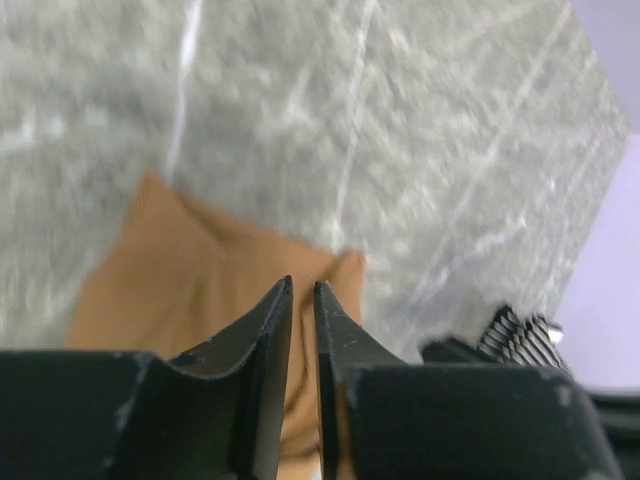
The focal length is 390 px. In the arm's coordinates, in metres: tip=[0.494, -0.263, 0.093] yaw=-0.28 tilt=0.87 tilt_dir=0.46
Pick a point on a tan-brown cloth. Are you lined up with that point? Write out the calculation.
Tan-brown cloth: at (190, 279)
Going straight down, the gripper lands at: (218, 242)
Gap right in the image ≈ -0.016 m
Gap up in the image ≈ -0.015 m
Image right, in the arm's axes = (cos(yaw), sin(yaw)) = (cos(-0.28), sin(-0.28)) = (0.961, -0.276)
Image up, in the arm's axes = (-sin(yaw), cos(yaw)) = (0.276, 0.961)
Move = gap right * image right + gap up * image up = -0.016 * (0.961, -0.276) + (-0.015) * (0.276, 0.961) = (-0.020, -0.010) m
New position = tip + move = (0.494, -0.263) + (-0.020, -0.010) = (0.474, -0.273) m
Distance to move = sqrt((-0.020)^2 + (-0.010)^2) = 0.022 m
Lined up (within 0.02 m)? 0.022 >= 0.02, so no
